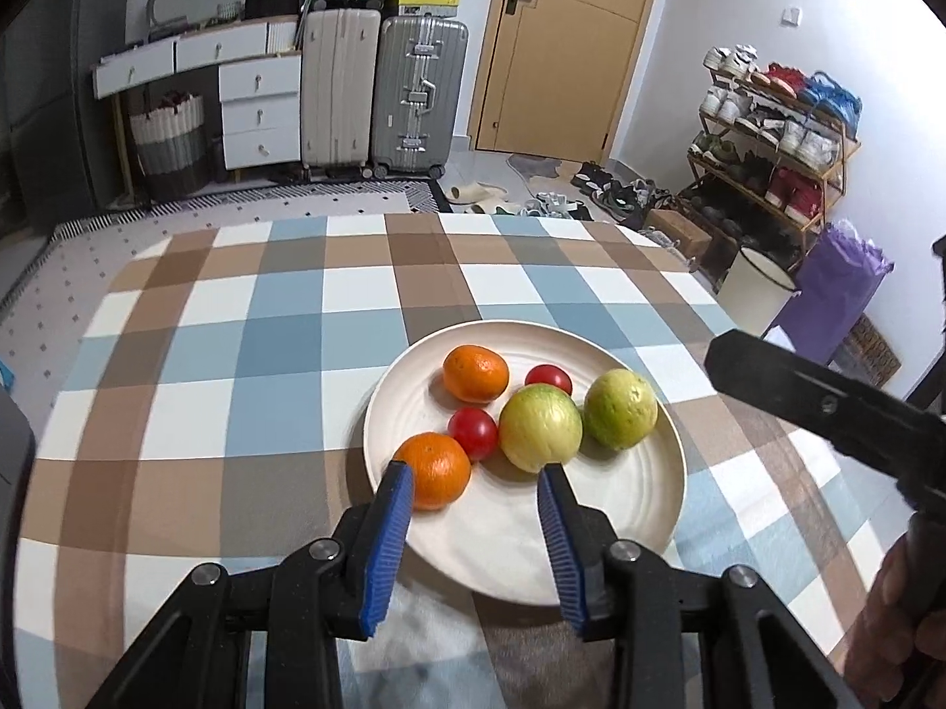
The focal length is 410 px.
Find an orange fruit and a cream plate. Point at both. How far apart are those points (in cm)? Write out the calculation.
Orange fruit: pixel (437, 459), depth ≈ 19.5 cm
Cream plate: pixel (488, 542), depth ≈ 20.2 cm
Gap in the image plane ≈ 5.4 cm
Depth gap = 20.2 - 19.5 = 0.7 cm
Straight-line distance = sqrt(gap in the image plane^2 + depth gap^2) = sqrt(5.4^2 + 0.7^2) = 5.4 cm
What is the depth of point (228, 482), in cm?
19.8
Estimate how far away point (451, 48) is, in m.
1.233
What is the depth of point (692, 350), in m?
0.363
